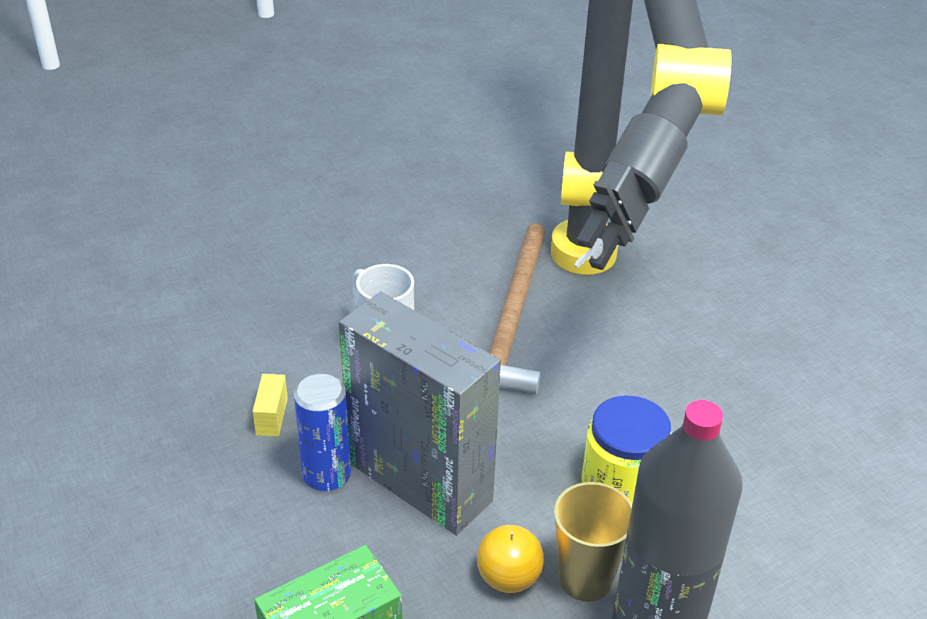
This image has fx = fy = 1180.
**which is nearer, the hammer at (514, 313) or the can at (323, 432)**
can

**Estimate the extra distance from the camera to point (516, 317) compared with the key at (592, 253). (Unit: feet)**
1.1

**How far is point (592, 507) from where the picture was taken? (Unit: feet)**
3.9

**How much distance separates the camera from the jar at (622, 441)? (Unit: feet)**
4.0

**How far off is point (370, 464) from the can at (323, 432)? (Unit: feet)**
0.3

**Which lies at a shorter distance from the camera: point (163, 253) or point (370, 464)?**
point (370, 464)

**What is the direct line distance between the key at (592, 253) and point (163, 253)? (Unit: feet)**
2.2

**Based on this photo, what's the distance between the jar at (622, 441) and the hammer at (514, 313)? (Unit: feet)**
1.0

